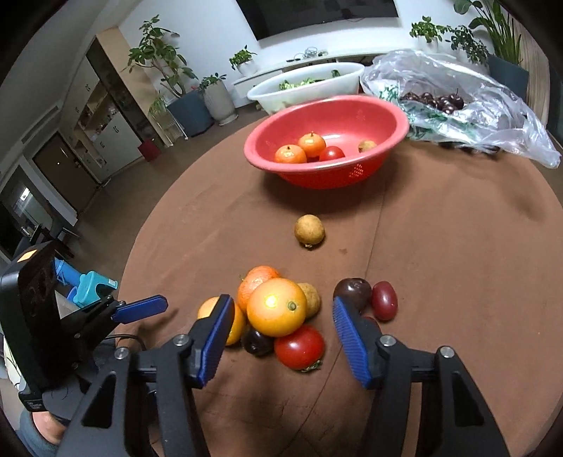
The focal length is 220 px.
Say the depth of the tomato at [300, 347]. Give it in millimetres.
approximately 121 mm
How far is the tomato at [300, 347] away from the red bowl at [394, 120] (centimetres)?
approximately 24 cm
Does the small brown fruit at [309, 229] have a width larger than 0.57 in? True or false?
true
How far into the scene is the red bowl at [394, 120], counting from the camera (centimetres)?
approximately 19 cm
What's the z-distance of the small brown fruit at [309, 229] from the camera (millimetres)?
approximately 181 mm
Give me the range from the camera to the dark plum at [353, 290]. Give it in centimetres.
approximately 13 cm
